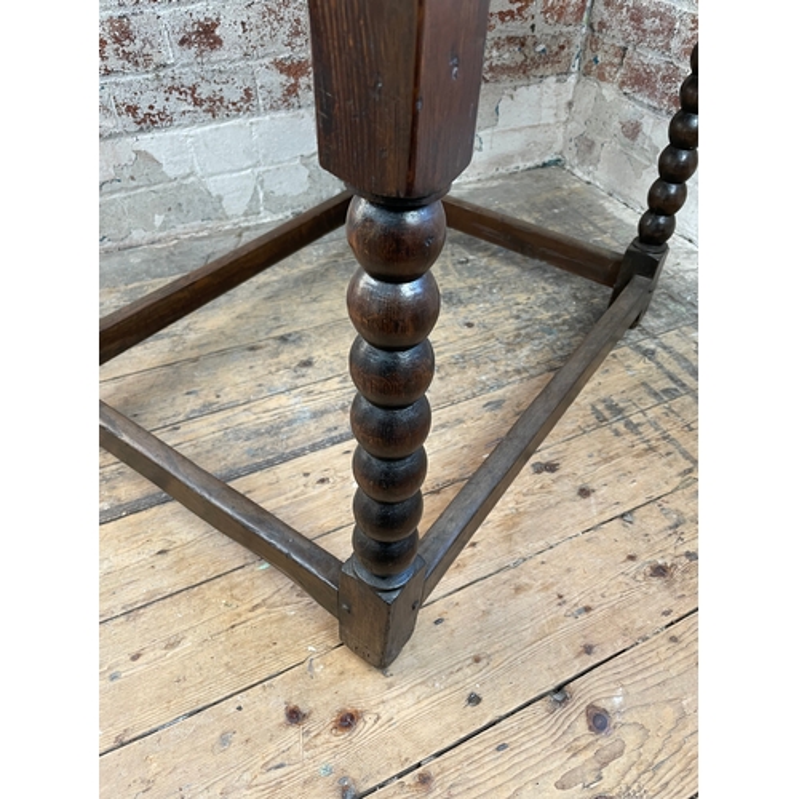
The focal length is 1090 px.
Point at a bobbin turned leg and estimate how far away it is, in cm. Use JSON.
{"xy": [389, 416], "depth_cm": 106.9}
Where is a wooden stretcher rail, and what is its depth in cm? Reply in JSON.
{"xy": [524, 437], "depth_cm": 141.8}
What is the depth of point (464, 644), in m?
1.315
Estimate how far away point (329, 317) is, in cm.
180.4
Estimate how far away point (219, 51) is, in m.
1.862
